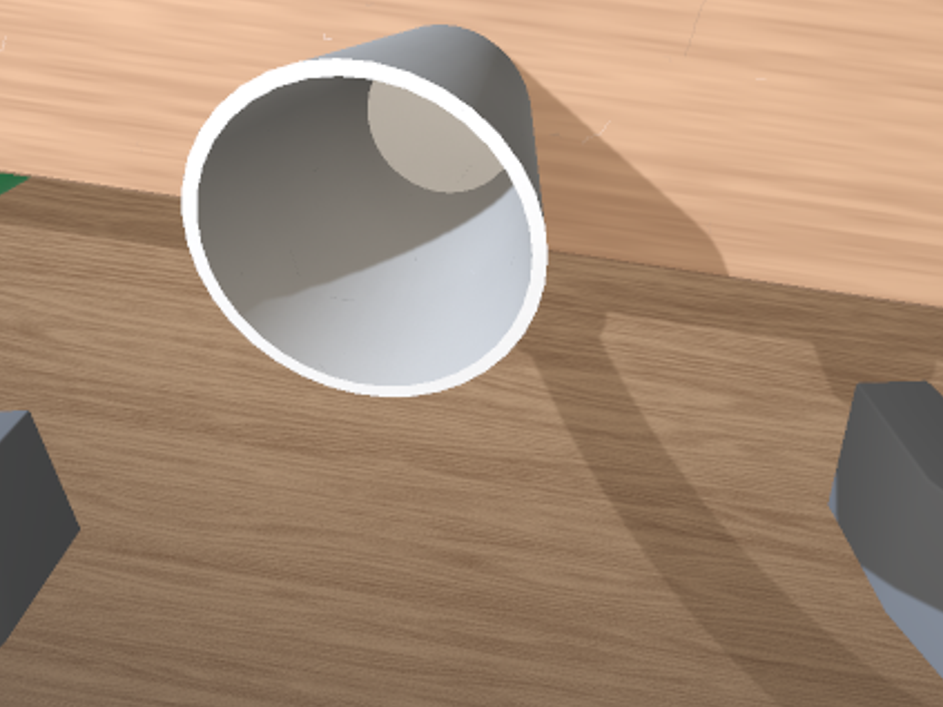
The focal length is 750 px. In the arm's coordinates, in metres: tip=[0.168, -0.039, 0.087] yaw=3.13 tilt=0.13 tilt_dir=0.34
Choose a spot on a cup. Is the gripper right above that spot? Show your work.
Cup: at (375, 212)
Where the gripper would land: (523, 178)
Offset right in the image ≈ -0.045 m
Offset up in the image ≈ -0.016 m
Image right, in the arm's axes = (cos(yaw), sin(yaw)) = (cos(3.13), sin(3.13)) = (-1.000, 0.012)
Image up, in the arm's axes = (-sin(yaw), cos(yaw)) = (-0.012, -1.000)
Move = offset right · image right + offset up · image up = -0.045 · (-1.000, 0.012) + (-0.016) · (-0.012, -1.000) = (0.045, 0.015) m
Goal = tip + move = (0.168, -0.039) + (0.045, 0.015) = (0.213, -0.024) m
Distance to move = √(0.045² + 0.015²) = 0.047 m
Lined up (within 0.02 m)? 0.047 ≥ 0.02, so no
